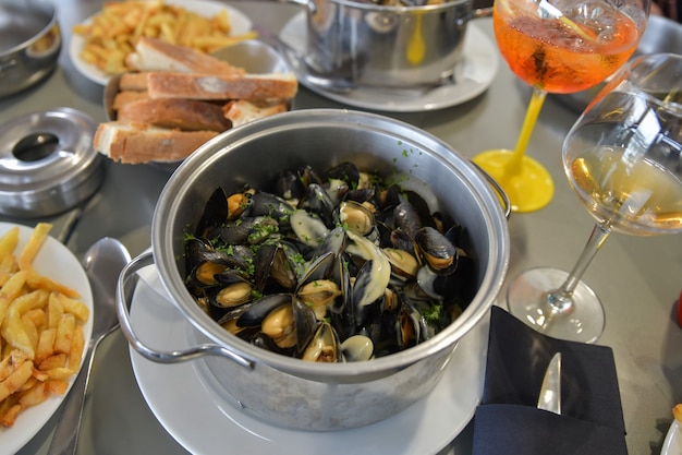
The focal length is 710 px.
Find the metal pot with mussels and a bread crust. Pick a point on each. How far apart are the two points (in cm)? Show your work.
Metal pot with mussels: pixel (324, 266), depth ≈ 38.2 cm
Bread crust: pixel (221, 86), depth ≈ 50.9 cm
Offset across the image ≈ 14.4 cm
Depth offset = 50.9 - 38.2 = 12.7 cm
Straight-line distance = √(offset across the image² + depth offset²) = √(14.4² + 12.7²) = 19.2 cm
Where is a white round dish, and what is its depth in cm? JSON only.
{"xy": [409, 97], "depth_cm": 58.6}
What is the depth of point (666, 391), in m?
0.43
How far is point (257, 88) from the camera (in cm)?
51.1
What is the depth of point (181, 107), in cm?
50.5
